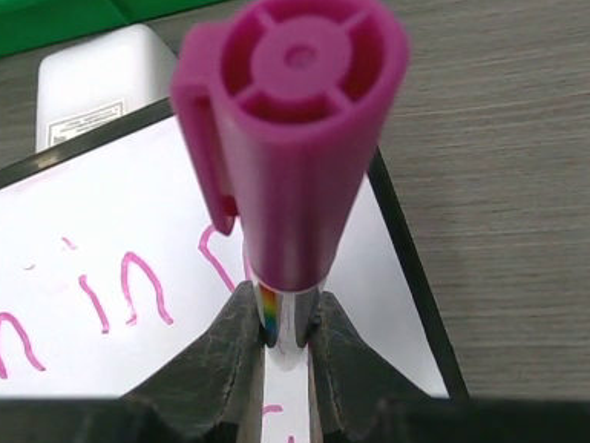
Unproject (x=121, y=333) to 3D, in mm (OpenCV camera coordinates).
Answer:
(-57, 37, 198)

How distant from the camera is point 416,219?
0.957 feet

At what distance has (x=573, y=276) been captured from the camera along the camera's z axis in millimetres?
261

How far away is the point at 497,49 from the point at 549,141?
0.058 metres

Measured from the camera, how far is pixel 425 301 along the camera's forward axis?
0.182 m

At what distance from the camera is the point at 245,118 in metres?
0.046

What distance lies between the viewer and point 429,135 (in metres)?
0.303

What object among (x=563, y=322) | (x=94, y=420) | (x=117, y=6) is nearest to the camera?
(x=94, y=420)

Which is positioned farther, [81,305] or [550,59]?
[550,59]

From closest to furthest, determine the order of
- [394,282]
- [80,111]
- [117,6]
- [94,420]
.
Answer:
[94,420] < [394,282] < [80,111] < [117,6]

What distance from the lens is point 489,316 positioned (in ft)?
0.876

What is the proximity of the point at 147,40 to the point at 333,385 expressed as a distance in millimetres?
287

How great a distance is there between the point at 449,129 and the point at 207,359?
235 mm

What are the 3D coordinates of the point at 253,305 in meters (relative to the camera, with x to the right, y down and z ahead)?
(-0.009, 0.018, 0.125)

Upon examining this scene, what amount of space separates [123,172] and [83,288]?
4.3 cm

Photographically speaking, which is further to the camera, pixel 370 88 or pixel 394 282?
pixel 394 282

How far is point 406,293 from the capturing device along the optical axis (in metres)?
0.182

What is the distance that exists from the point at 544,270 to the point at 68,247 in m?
0.199

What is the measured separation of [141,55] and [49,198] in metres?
0.159

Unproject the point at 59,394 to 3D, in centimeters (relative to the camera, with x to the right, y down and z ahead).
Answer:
(-8.3, 6.1, 20.8)

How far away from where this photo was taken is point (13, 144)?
395 millimetres

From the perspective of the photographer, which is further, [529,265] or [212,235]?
[529,265]

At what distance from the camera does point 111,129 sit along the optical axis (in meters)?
0.180
